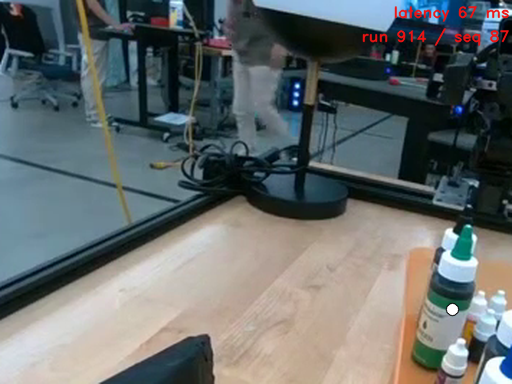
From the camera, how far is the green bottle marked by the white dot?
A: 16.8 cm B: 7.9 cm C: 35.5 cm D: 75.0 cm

C

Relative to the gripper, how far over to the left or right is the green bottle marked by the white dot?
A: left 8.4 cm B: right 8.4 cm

B

